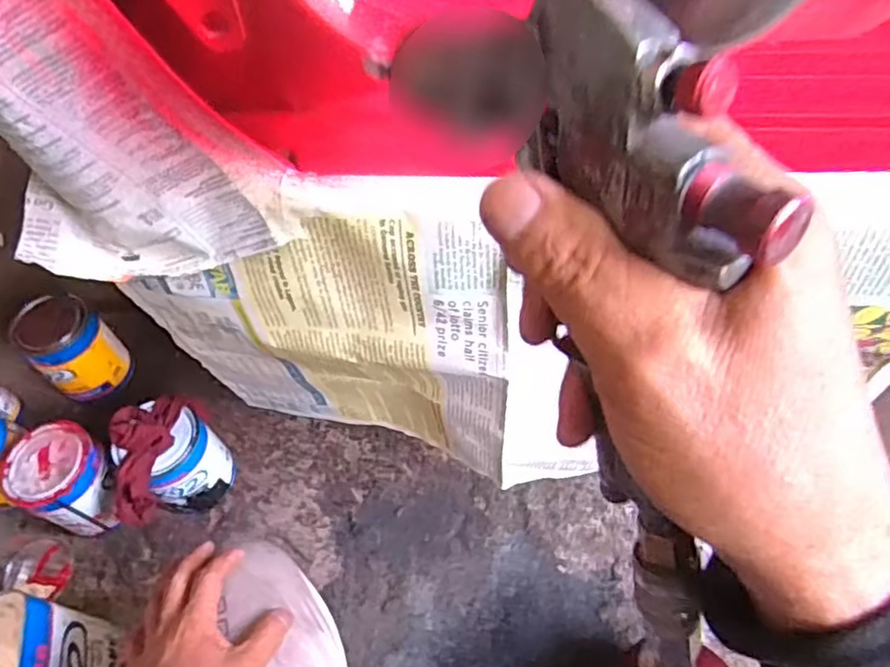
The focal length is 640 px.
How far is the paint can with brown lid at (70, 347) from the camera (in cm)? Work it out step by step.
Edge pixels: (27, 302), (116, 389)
True size ~ 17.5 cm
Apparent size = sqrt((116 - 27)**2 + (389 - 302)**2) = 124 px
Depth = focal length * true size / apparent size = 640 * 17.5 / 124 = 90.3 cm
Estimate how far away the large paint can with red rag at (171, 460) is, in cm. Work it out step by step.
Edge pixels: (109, 456), (232, 456)
True size ~ 15.3 cm
Apparent size = 232 - 109 = 123 px
Depth = focal length * true size / apparent size = 640 * 15.3 / 123 = 79.6 cm
